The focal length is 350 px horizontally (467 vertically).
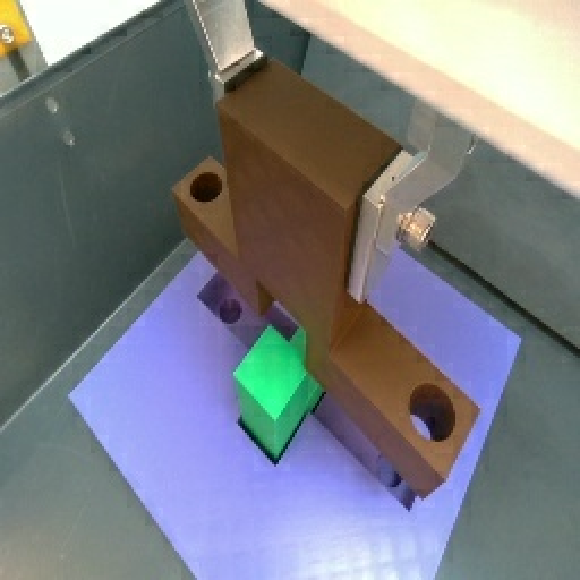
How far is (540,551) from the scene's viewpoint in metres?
0.248

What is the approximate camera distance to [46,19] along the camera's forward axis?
0.948 feet

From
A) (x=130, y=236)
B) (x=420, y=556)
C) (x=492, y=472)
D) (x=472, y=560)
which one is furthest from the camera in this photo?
(x=130, y=236)

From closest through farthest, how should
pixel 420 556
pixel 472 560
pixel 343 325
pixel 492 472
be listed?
1. pixel 343 325
2. pixel 420 556
3. pixel 472 560
4. pixel 492 472

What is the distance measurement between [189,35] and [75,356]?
233mm

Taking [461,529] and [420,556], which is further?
[461,529]

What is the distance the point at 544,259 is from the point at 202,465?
318 mm

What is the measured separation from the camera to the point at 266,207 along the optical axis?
0.139 m

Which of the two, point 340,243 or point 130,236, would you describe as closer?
point 340,243

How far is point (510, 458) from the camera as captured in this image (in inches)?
10.83

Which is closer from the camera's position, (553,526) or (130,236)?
(553,526)

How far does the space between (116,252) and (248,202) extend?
0.216 m

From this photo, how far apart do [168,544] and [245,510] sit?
78 millimetres

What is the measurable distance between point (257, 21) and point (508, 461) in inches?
14.55

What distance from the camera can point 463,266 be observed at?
1.162 ft

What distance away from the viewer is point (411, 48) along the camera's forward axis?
0.069 meters

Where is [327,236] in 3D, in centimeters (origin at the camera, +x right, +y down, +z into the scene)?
(1.5, -1.3, 11.8)

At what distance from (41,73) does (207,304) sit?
0.168 m

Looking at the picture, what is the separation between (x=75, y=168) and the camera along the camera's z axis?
273 mm

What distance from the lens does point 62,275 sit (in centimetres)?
28.6

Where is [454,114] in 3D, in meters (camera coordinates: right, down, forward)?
(0.033, -0.026, 0.069)

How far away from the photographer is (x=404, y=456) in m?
0.156

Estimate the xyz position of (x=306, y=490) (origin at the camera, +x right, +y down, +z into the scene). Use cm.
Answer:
(1.4, 9.1, 21.4)
